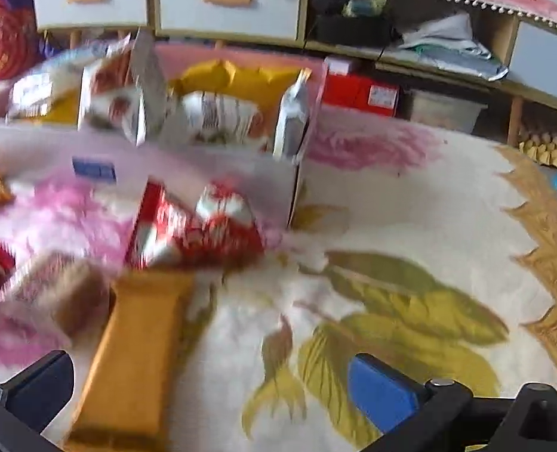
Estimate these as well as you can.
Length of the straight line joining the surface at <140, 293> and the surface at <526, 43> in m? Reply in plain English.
approx 1.137 m
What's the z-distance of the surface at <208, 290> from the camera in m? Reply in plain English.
Somewhere near 0.215 m.
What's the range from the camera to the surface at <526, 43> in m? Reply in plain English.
It's roughly 0.935 m from the lens.
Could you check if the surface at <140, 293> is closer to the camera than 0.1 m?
no
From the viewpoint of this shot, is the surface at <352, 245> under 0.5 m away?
yes
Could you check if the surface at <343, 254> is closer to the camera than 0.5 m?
yes
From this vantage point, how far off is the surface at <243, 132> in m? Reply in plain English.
That's 0.279 m.
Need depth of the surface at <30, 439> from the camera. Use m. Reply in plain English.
Looks like 0.061 m.
